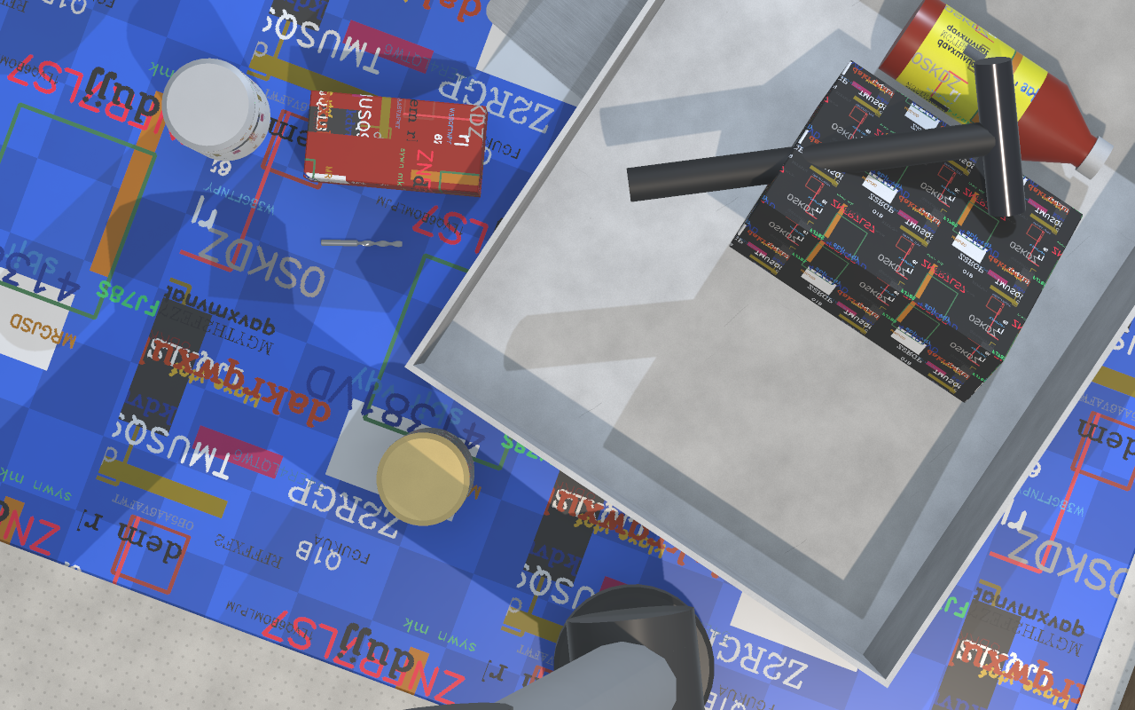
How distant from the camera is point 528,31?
231.4cm

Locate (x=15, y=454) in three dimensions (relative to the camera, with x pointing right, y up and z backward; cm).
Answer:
(-41.1, -7.4, -231.7)

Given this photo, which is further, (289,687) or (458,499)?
(289,687)

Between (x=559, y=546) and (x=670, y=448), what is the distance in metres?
0.11

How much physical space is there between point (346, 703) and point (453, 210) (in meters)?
0.87

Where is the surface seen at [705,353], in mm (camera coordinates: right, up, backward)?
(102, 1, -2313)

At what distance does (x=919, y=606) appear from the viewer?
86.95 inches

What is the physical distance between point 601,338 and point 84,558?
41.8cm

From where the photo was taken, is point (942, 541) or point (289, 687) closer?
point (942, 541)

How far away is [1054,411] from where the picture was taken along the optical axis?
2184 mm

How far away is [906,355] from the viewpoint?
221.8 cm

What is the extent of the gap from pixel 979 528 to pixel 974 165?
0.881 ft

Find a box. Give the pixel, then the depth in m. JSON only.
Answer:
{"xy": [906, 241], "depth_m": 2.196}

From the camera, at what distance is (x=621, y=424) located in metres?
2.31

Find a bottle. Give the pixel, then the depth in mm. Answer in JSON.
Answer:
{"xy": [951, 87], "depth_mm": 2252}

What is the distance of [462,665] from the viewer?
2318 millimetres

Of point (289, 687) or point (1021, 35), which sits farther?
point (289, 687)

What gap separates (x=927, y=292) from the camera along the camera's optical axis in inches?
85.84

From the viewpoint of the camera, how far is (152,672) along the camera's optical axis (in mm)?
3047
